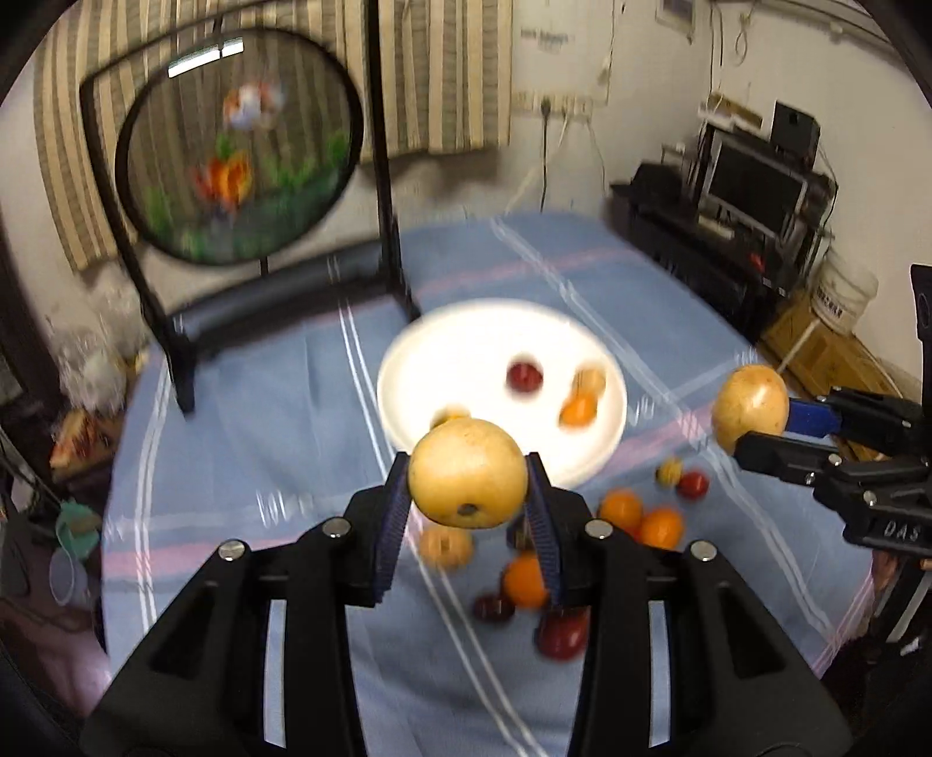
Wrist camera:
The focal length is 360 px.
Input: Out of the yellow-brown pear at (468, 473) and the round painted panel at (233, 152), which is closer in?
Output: yellow-brown pear
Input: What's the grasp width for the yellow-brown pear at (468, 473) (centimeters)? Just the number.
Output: 3.7
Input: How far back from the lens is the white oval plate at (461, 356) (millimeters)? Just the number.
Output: 419
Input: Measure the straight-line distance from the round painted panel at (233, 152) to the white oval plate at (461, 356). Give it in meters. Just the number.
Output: 0.363
